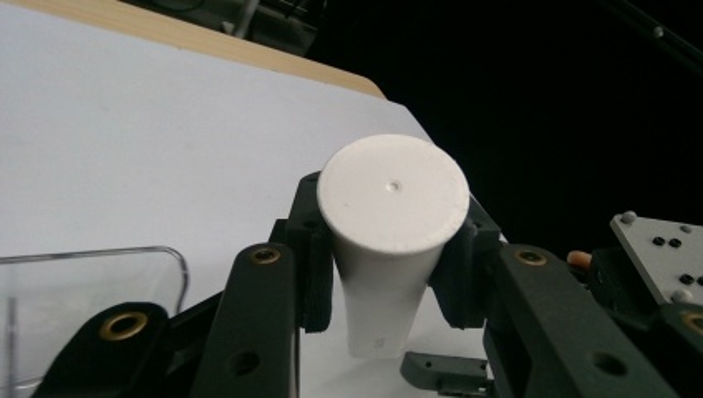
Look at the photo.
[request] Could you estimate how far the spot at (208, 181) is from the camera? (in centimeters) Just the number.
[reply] 28
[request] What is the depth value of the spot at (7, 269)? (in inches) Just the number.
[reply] 4
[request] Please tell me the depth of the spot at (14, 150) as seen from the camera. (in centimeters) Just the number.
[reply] 21
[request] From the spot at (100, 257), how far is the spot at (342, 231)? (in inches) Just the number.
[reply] 3
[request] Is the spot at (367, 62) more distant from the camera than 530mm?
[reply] yes
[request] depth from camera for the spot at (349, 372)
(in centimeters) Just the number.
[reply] 25
